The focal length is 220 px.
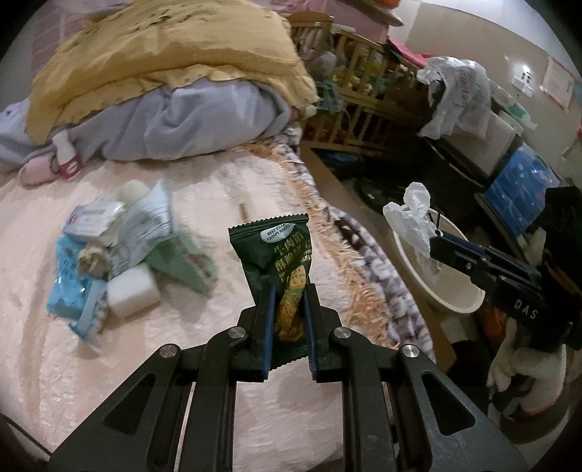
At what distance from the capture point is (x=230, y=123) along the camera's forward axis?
1.059 feet

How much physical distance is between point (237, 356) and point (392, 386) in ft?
0.193

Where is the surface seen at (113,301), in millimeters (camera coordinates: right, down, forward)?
(-177, 65, 170)

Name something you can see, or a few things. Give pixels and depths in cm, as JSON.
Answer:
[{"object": "pink bed cover", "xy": [163, 330], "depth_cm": 18.7}]

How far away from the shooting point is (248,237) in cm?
12.7

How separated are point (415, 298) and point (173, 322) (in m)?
0.306

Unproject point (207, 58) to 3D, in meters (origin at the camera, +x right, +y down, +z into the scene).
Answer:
(-0.136, -0.304, 0.271)

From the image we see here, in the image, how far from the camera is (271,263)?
4.93 inches

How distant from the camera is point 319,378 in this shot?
0.220 ft

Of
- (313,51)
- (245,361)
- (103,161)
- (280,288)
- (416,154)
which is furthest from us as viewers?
(416,154)

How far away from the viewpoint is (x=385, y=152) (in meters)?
1.234

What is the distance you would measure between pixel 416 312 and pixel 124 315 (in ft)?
1.119

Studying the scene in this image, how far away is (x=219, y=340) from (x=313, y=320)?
3.9 cm

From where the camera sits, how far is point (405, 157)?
3.576 ft

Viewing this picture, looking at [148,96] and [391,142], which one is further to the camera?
[391,142]

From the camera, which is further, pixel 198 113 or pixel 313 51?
pixel 313 51

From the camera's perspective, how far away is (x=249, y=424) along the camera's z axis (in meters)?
0.139

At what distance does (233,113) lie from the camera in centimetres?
31.5
